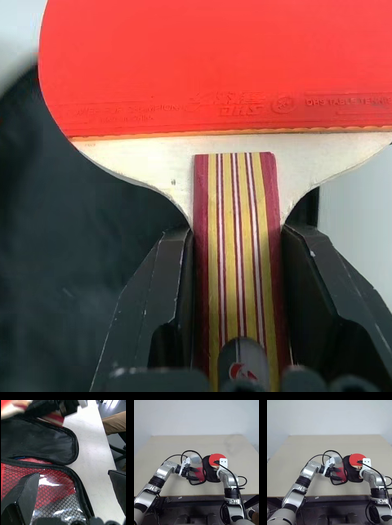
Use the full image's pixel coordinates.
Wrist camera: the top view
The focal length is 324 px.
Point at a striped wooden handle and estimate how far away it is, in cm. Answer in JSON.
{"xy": [233, 246], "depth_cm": 8.6}
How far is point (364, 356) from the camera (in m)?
0.057
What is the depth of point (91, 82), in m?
0.110
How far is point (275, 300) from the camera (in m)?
0.081
